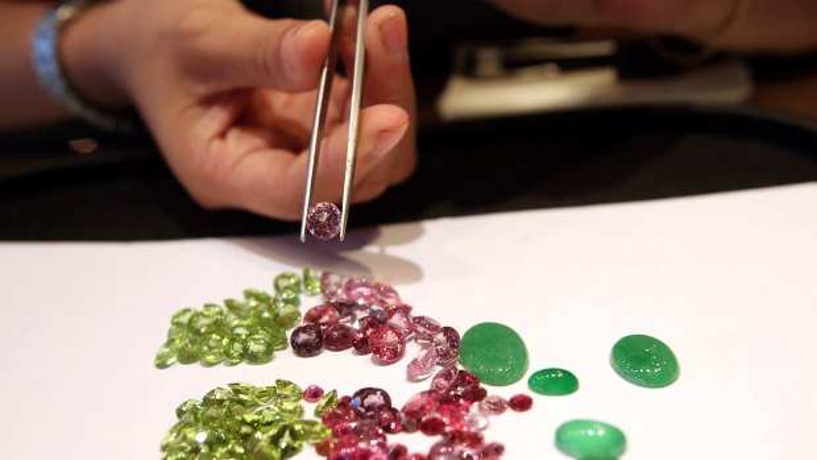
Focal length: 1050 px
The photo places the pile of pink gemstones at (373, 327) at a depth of 29.5 centimetres.
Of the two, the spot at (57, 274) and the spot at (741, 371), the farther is the spot at (57, 274).
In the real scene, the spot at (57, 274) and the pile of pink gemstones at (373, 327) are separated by 10.8 centimetres, point to point.
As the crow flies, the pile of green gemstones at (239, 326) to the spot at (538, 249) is 9.4 centimetres.
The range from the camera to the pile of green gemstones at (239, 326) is 29.6 centimetres.
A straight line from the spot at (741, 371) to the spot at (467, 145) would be 14.1 centimetres long.
